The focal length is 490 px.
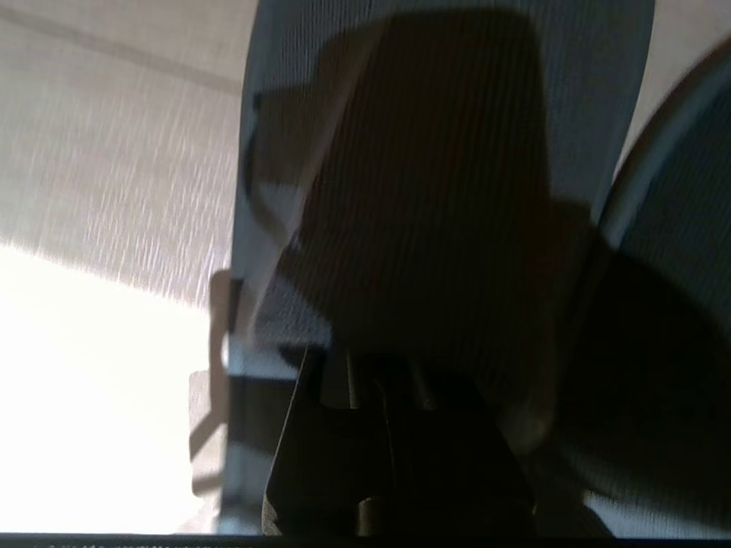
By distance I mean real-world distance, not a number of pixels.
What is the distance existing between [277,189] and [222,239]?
3.2cm

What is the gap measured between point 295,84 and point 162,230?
6.3 cm

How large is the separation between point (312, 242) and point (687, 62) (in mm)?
101

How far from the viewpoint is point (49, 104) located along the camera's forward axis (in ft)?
0.469

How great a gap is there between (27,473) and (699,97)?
229mm

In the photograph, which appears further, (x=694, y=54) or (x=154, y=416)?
(x=154, y=416)

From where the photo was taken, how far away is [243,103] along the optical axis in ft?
0.464

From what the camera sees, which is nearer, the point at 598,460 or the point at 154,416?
the point at 598,460

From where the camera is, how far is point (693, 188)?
0.126 meters

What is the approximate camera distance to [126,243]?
149mm

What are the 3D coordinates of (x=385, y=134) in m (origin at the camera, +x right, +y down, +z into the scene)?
(0.004, -0.034, 0.118)

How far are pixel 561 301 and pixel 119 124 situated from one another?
137 millimetres

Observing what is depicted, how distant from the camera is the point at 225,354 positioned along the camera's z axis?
0.154m

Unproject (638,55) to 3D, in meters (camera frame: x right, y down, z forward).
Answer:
(0.065, -0.052, 0.122)

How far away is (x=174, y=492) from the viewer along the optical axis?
16.1 centimetres

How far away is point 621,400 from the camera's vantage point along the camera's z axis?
133 millimetres

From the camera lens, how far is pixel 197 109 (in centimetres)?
14.4

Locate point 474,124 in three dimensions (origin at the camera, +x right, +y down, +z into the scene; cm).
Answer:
(2.5, -3.5, 11.8)

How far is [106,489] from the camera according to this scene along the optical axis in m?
0.160

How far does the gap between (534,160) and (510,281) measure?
0.030 metres
